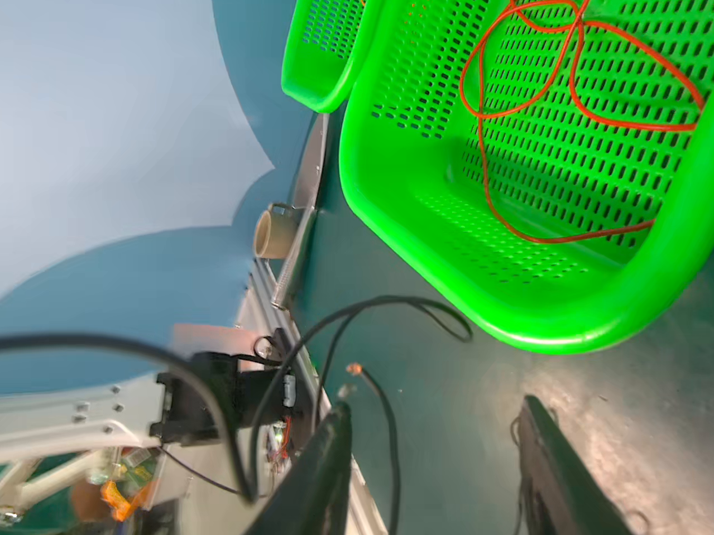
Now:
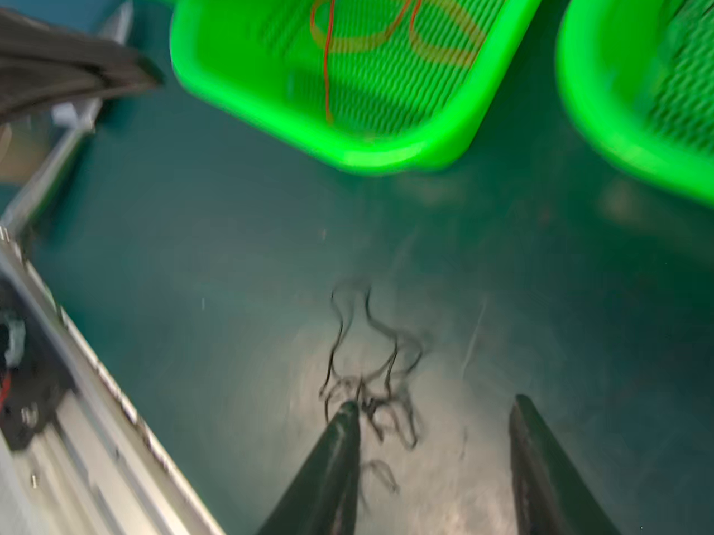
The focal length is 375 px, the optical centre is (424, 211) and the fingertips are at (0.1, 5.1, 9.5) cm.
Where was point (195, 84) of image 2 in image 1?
[359, 215]
